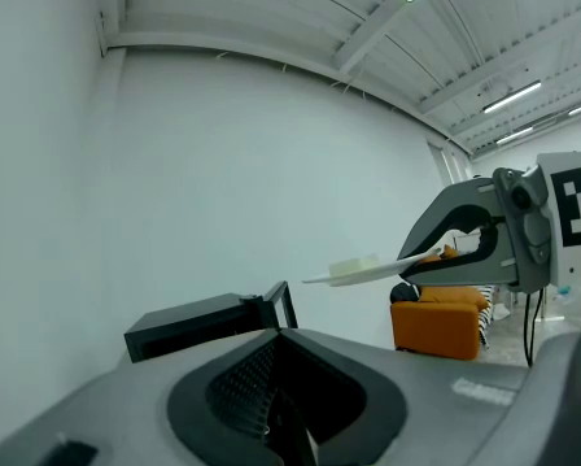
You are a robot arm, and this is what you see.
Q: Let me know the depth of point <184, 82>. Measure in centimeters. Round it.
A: The camera is 94 cm from point <184, 82>.
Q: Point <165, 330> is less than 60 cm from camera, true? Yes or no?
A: Yes.
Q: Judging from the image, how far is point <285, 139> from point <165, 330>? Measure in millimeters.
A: roughly 1224 mm
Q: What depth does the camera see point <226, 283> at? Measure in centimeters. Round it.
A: 86 cm or so.
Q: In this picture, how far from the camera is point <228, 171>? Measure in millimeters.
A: I'd say 977 mm.
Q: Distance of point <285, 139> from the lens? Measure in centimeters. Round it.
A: 122 cm or so.
